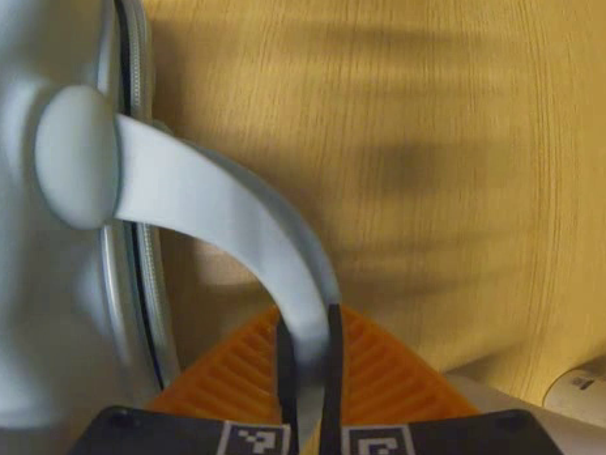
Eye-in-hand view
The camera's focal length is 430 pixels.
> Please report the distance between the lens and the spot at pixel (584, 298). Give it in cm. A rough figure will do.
Approximately 27 cm.
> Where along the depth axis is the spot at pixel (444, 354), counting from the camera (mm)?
The spot at pixel (444, 354) sits about 250 mm away.
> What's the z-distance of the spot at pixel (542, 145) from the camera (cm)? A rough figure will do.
26 cm or so.
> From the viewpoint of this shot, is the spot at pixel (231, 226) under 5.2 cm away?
no
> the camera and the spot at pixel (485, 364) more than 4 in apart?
yes
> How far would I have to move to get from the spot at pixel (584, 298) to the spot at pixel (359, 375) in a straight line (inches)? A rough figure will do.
My estimate is 10 in.
